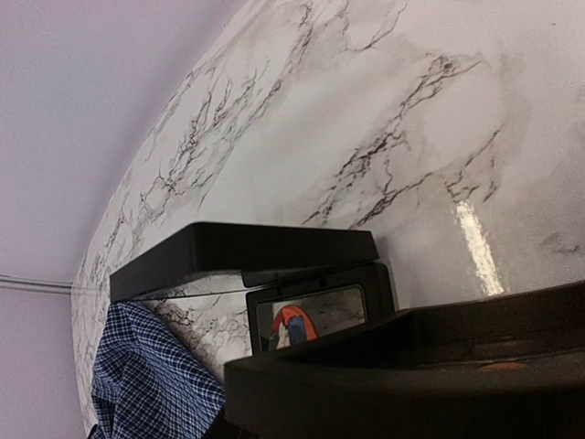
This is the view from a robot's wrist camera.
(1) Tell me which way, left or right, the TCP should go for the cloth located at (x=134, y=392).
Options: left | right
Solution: left
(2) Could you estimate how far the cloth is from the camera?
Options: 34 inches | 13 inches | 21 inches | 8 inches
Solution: 8 inches
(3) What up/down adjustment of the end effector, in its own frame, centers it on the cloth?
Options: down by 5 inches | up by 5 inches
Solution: down by 5 inches
